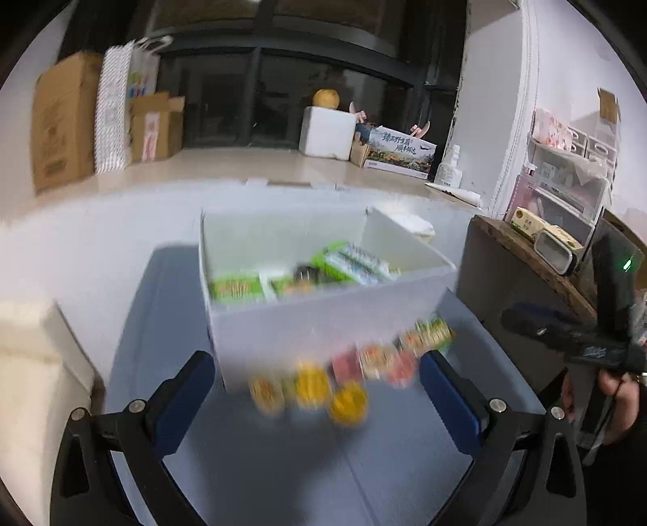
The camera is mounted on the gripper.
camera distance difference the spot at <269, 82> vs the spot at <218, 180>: 0.303 m
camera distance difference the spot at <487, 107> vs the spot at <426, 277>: 0.284 m
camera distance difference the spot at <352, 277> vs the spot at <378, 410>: 0.086 m
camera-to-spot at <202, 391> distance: 0.089 m
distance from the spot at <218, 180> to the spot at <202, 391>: 0.415 m
